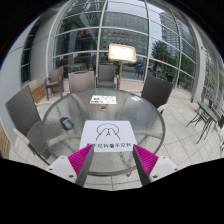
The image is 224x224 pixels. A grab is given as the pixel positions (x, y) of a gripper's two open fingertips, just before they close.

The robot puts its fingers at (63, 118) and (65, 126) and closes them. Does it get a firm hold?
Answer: No

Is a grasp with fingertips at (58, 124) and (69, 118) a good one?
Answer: Yes

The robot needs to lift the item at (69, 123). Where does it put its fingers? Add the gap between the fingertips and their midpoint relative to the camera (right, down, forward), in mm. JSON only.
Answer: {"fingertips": [[60, 127], [71, 120]], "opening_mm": 83, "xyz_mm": [-268, 71, 457]}

